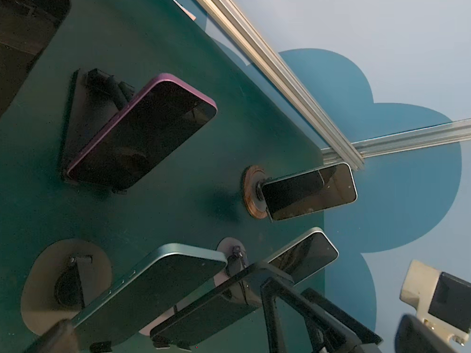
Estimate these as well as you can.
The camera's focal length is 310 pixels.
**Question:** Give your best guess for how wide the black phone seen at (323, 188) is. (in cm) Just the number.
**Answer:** 6.8

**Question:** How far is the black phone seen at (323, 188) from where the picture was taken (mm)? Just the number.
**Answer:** 496

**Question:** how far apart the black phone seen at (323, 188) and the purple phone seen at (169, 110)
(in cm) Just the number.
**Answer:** 31.4

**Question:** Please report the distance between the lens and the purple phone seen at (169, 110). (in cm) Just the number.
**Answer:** 26.5

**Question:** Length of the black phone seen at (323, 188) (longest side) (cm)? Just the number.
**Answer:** 14.1

